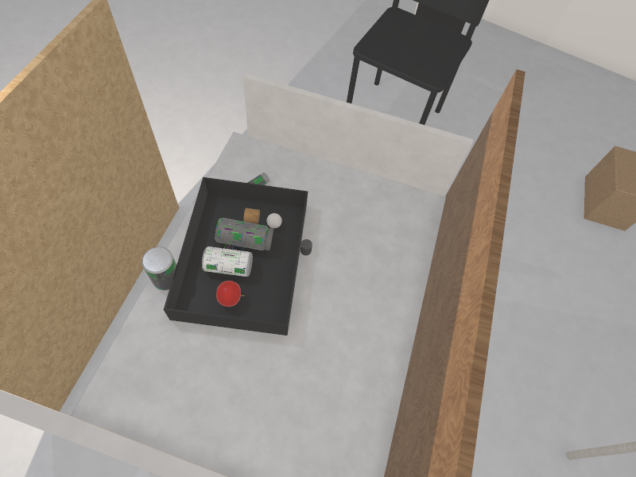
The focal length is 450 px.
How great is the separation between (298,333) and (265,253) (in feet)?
0.807

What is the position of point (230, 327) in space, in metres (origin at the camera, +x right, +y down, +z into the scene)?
(-0.220, 0.226, 1.139)

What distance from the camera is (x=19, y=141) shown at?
3.472 feet

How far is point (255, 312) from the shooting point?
1.165m

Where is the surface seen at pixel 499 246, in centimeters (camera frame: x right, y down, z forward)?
(30.7, 1.4, 76.2)

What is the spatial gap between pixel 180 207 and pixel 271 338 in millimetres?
1126

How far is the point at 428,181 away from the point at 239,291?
2.581 ft

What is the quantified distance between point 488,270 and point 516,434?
125.6 cm

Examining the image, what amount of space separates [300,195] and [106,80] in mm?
648

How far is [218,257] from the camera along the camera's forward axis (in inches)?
45.70

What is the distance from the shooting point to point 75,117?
121.4 centimetres

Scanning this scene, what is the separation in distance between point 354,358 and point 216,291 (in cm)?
39.8

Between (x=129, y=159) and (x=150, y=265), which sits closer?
(x=150, y=265)

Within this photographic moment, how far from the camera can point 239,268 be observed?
116.2 centimetres

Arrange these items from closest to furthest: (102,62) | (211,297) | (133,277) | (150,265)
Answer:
1. (150,265)
2. (211,297)
3. (102,62)
4. (133,277)

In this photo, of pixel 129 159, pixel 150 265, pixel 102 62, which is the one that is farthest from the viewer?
pixel 129 159

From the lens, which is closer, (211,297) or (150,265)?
(150,265)

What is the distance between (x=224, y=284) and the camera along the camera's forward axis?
1130 mm

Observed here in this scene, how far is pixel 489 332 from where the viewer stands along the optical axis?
0.684 m

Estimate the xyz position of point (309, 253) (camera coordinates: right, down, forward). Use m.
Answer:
(-0.023, 0.041, 1.256)

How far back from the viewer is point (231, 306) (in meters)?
1.167

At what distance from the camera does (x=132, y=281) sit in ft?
6.030
